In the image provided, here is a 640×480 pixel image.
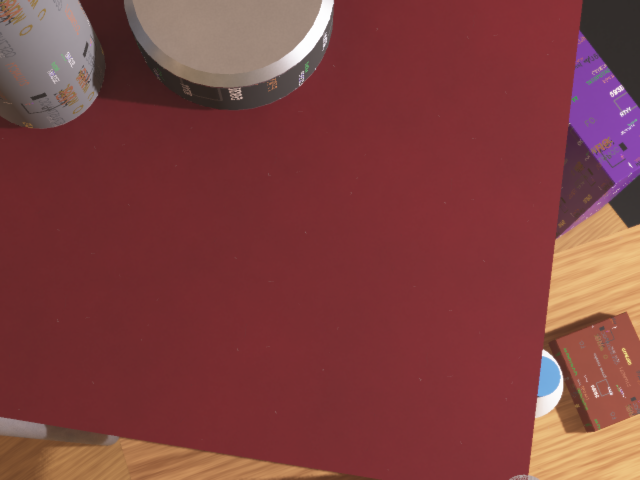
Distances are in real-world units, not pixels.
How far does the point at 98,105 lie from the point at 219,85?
63 mm

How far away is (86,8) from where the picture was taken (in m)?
0.447

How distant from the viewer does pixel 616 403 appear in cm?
90.2

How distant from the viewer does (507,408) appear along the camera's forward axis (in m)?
0.411

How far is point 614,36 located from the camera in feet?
5.969

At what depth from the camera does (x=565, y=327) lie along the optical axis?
37.16 inches

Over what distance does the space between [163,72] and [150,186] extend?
48 mm

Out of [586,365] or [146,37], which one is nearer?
[146,37]

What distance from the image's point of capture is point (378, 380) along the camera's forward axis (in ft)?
1.356

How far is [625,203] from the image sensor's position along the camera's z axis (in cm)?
175.5

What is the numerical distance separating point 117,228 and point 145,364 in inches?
2.27

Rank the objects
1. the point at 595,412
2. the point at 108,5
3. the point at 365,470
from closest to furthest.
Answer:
the point at 365,470, the point at 108,5, the point at 595,412

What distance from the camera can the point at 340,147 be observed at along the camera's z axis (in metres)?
0.434

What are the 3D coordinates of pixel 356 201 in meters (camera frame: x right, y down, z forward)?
(0.015, -0.016, 0.429)

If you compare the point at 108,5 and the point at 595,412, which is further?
the point at 595,412

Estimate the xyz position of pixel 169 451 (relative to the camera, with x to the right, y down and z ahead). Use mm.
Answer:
(-134, 188, 918)

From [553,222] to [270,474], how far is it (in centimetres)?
55.0

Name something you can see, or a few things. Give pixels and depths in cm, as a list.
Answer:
- box (601,371): 90.8 cm
